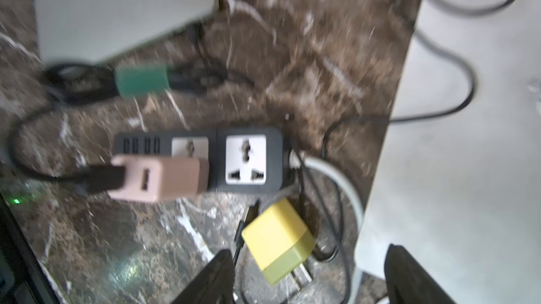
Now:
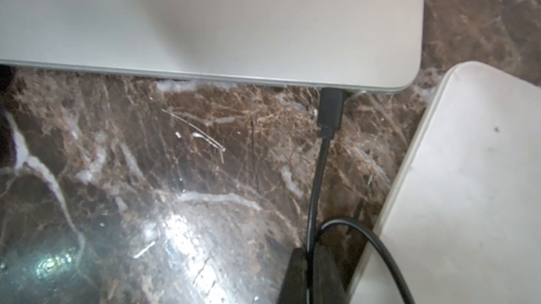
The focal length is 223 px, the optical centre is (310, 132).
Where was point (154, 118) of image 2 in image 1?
out of view
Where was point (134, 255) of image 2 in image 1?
[304, 31]
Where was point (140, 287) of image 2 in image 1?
[311, 45]
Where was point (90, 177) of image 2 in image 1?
[272, 2]
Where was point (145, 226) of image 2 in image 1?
[307, 16]
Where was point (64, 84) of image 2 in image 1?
out of view
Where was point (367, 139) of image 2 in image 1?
out of view
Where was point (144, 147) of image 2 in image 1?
out of view
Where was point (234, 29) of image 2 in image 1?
out of view
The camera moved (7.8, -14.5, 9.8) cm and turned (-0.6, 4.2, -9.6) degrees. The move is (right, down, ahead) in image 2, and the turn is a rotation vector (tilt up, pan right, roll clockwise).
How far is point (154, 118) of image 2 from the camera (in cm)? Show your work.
In image 1: out of view, so can't triangulate
Estimated depth: about 11.1 cm
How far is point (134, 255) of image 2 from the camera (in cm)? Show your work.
In image 1: (304, 31)
Lens distortion: small, but non-square pixels can throw off triangulation
Estimated depth: about 10.6 cm
